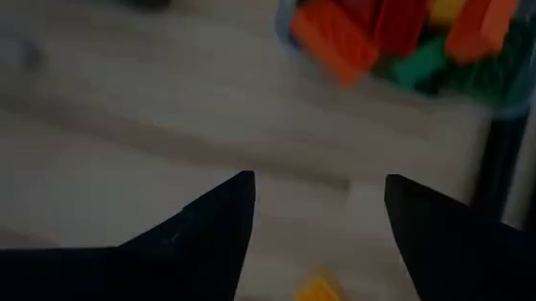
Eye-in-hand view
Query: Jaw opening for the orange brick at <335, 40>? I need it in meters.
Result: around 0.037 m
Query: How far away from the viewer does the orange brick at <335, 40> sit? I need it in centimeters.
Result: around 22.8 cm
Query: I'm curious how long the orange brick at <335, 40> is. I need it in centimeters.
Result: around 6.8 cm
